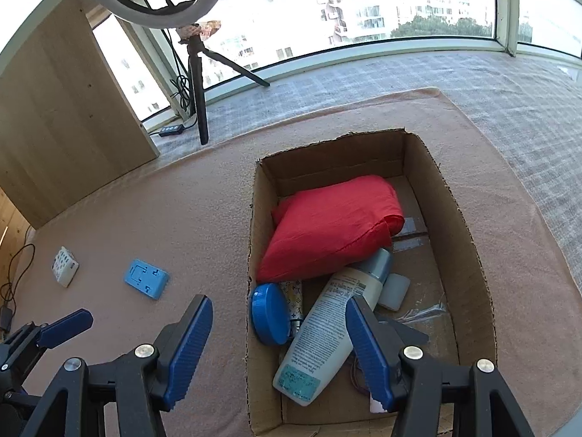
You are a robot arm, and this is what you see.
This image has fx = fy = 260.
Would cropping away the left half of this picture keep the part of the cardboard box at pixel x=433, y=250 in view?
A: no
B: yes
B
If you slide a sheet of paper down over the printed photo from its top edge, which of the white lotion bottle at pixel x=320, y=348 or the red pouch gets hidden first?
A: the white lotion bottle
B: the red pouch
B
